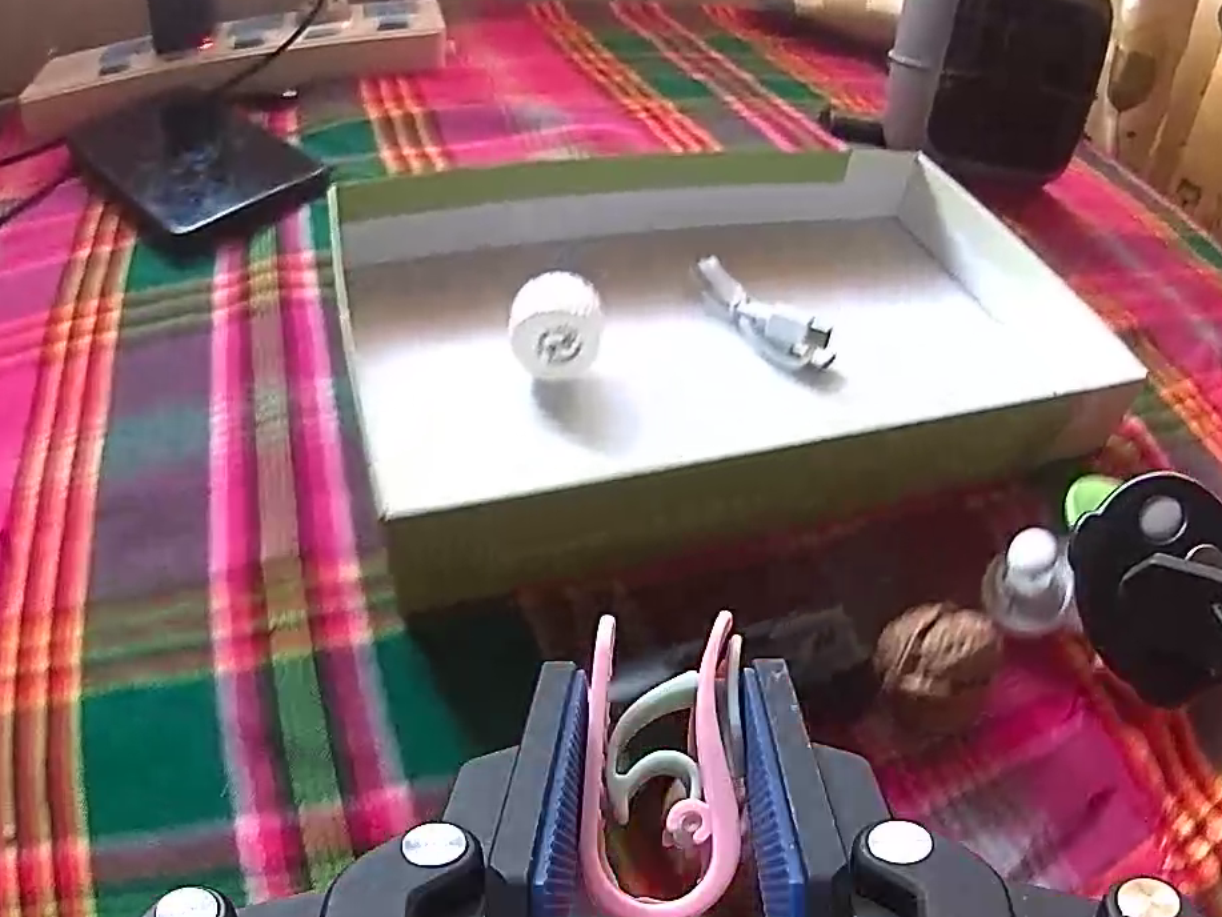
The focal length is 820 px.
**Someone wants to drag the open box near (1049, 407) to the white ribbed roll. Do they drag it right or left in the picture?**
left

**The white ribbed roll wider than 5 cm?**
no

